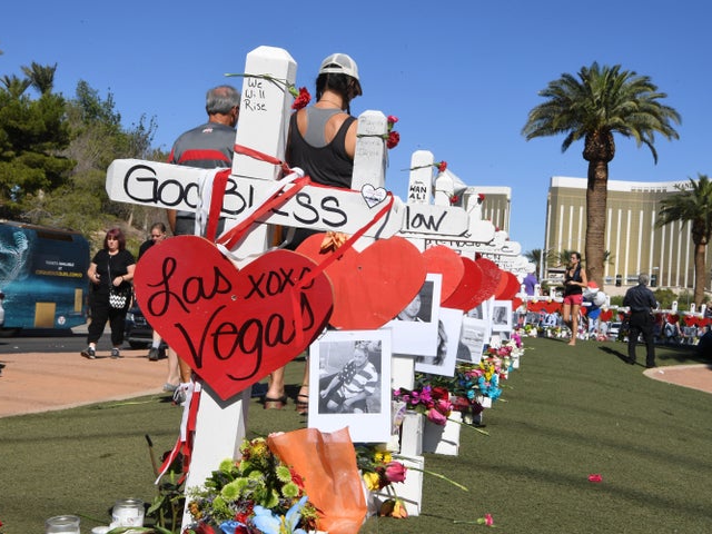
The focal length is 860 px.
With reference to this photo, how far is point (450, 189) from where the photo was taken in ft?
27.2

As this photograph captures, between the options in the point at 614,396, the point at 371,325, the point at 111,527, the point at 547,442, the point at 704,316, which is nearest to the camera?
the point at 111,527

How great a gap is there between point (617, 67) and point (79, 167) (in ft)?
83.2

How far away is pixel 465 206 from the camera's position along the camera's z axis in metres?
12.4

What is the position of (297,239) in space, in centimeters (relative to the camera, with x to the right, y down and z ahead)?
(-34, -16, 502)

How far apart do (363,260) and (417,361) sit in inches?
62.2

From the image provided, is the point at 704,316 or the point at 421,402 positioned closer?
the point at 421,402

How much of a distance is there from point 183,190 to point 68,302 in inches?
656

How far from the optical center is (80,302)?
751 inches

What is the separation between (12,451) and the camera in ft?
14.0

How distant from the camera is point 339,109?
4737 mm

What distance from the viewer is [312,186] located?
2869 millimetres

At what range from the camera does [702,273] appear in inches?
1848

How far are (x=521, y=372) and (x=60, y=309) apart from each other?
1127 cm

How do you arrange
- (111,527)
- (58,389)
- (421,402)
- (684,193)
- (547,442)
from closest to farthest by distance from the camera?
(111,527) < (421,402) < (547,442) < (58,389) < (684,193)

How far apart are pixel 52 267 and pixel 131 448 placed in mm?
14860

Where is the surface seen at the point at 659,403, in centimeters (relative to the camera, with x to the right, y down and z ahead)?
(338, 152, 957)

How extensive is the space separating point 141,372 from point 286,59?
20.9ft

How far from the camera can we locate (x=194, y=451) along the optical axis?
2.72m

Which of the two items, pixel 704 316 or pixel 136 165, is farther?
pixel 704 316

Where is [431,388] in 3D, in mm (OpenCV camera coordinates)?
(401, 650, 4602)

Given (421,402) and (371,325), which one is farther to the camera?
(421,402)

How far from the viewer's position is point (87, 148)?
141 feet
